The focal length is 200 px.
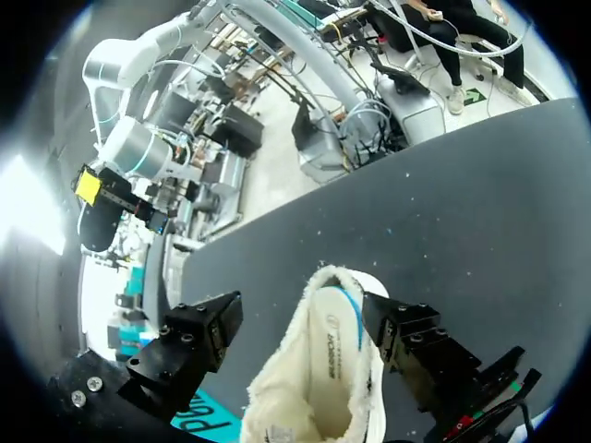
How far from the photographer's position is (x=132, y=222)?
2697 millimetres

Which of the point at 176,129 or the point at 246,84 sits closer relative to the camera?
the point at 176,129

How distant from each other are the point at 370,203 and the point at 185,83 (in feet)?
17.610

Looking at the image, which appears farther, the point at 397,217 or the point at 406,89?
the point at 406,89

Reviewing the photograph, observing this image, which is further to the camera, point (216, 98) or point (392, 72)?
point (216, 98)

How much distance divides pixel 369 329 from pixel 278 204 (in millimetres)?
1443

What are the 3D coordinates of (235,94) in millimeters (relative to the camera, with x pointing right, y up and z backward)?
(-1272, 2575, -3005)

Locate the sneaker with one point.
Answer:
(323, 378)

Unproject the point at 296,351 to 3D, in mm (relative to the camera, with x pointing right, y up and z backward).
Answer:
(-3, -103, -139)

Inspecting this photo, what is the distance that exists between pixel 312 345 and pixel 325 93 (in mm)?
1969

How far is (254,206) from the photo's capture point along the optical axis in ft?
5.683

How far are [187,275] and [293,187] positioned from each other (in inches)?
42.04

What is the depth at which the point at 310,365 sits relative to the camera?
0.141 metres

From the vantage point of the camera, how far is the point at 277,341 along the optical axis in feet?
0.779

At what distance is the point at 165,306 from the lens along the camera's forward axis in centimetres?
88.9

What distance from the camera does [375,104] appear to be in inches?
30.48

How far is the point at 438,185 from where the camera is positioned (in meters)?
0.161

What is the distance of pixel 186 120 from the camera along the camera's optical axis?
5.238ft
